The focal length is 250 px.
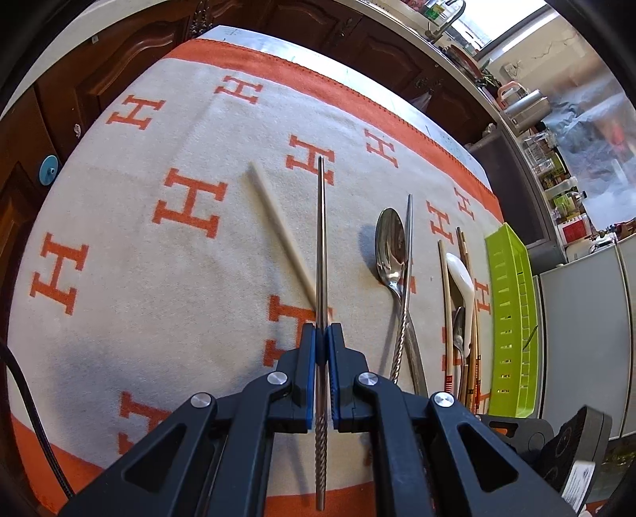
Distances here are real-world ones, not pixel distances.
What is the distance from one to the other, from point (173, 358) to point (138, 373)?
2.5 cm

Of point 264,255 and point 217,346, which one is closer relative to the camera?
point 217,346

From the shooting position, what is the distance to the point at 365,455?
14.9 centimetres

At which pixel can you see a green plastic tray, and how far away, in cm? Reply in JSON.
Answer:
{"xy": [513, 318], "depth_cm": 25.3}

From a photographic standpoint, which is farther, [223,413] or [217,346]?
[217,346]

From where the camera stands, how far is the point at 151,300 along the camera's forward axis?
12.1 cm

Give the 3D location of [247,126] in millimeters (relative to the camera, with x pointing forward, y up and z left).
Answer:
(187, 129, 62)

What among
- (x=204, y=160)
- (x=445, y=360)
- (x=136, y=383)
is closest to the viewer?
(x=136, y=383)

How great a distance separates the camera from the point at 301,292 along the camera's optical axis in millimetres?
167

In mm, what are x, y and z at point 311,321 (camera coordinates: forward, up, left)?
(164, -35, 3)

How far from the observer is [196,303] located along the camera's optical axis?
134 mm

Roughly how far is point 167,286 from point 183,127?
136mm

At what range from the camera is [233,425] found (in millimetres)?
57

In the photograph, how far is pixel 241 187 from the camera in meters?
0.168

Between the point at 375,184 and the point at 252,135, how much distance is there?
131mm

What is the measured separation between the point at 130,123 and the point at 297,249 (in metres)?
0.188

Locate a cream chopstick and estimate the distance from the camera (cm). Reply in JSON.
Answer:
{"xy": [278, 230], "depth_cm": 17.2}

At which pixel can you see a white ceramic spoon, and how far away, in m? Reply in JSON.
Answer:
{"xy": [463, 286], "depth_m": 0.235}

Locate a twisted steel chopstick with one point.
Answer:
(321, 238)

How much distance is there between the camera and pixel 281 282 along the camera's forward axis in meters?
0.163

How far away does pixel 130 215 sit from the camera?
126 mm
